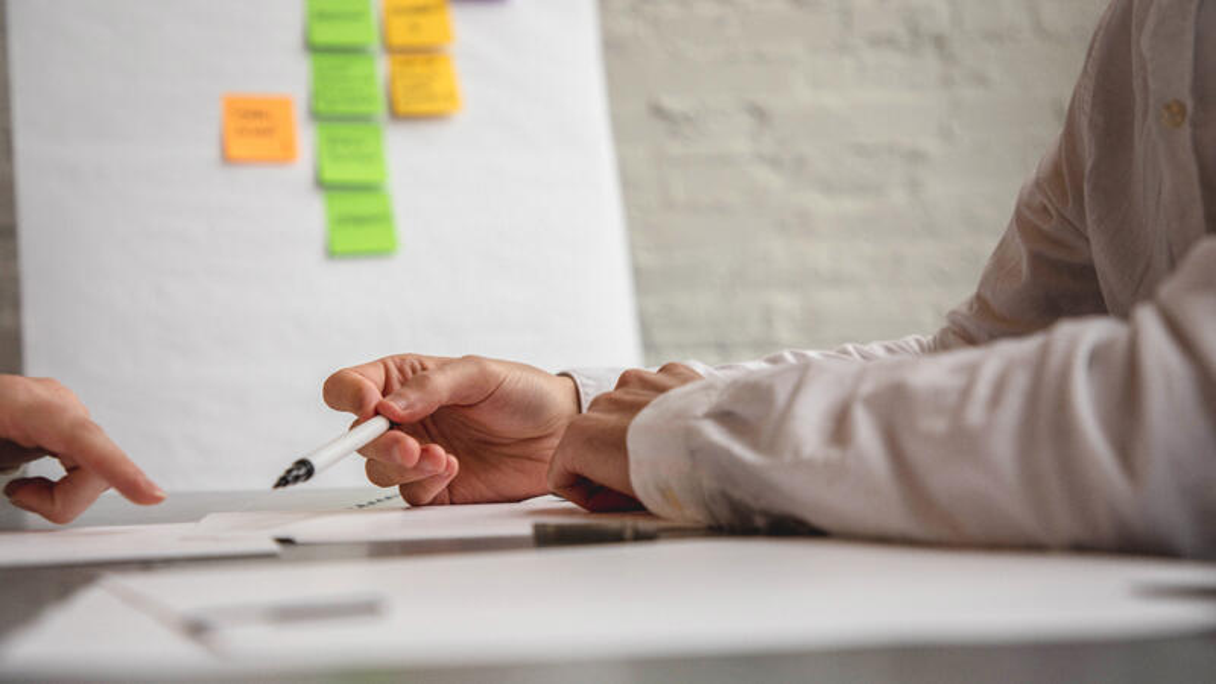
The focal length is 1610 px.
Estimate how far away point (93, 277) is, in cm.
169.9
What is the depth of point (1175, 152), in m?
1.006
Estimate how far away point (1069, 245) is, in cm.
119.1
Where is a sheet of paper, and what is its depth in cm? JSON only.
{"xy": [418, 523], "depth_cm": 95.1}
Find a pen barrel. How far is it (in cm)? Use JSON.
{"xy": [348, 443], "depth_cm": 102.5}
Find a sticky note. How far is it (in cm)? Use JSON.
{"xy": [259, 128], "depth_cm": 176.9}
